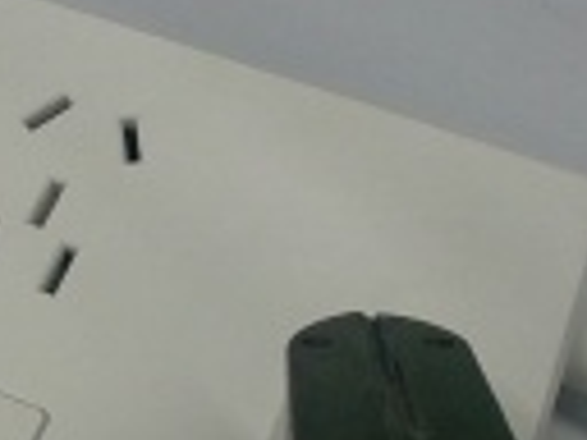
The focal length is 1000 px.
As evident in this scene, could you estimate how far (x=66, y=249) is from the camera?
0.14 metres

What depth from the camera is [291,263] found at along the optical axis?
0.14 metres

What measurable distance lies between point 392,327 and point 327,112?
5.9cm

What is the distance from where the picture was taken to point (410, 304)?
0.14 metres

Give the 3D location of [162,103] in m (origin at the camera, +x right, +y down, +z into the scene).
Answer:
(-0.020, -0.017, 0.154)

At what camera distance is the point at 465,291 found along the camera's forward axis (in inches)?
5.44

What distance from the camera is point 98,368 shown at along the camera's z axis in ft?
0.43

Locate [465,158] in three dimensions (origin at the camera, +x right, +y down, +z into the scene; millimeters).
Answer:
(25, -9, 149)

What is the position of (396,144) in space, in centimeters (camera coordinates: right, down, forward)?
(1.5, -1.1, 15.0)

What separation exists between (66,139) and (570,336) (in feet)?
0.26

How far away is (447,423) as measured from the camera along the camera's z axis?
0.08 meters

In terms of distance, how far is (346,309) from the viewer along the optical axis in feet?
0.45

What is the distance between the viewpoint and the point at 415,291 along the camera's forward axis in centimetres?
13.8

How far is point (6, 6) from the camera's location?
16.3 cm
